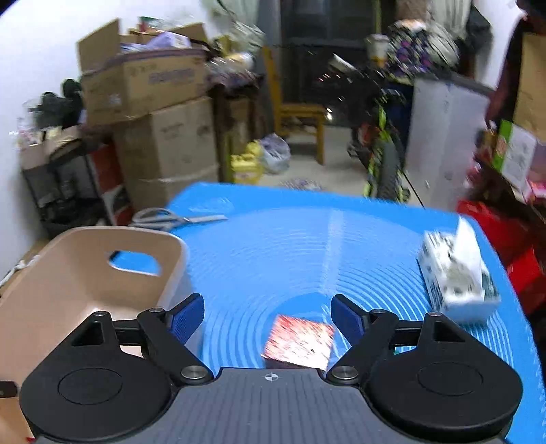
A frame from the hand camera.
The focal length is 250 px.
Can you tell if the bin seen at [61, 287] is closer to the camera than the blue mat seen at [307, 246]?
Yes
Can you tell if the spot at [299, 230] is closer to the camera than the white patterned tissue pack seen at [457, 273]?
No
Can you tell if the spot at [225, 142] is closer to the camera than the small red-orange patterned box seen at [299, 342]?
No
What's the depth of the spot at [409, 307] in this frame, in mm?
287 millimetres
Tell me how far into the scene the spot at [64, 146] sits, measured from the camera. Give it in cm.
64.5 centimetres
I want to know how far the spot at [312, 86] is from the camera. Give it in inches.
100.2 inches
